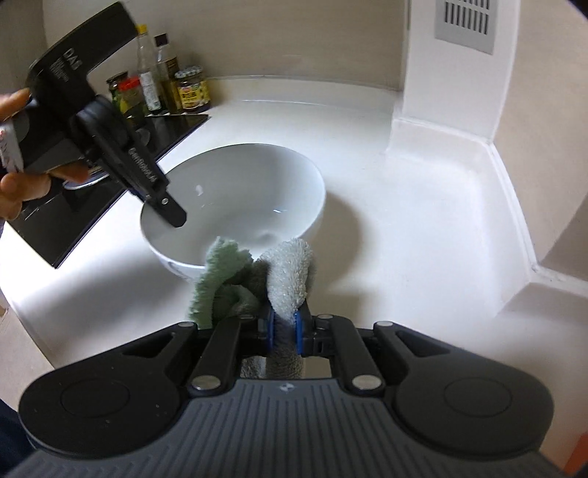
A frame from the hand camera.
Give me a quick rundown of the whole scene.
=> A wrist or hand-held camera looks down at a white counter, with black gripper jaws in front and fuzzy grey and pale green cloth between them. A white bowl sits just beyond, and a hand holding a second black gripper device reaches in from the left. Bottles and jars stand at the back left by a black surface, and a white vented column rises at the back right.
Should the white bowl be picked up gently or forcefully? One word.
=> Gently
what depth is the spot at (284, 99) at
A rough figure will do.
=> 0.52 m
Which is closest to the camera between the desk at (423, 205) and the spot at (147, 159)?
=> The spot at (147, 159)
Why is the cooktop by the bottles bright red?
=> It isn't red; the surface by the bottles is black.
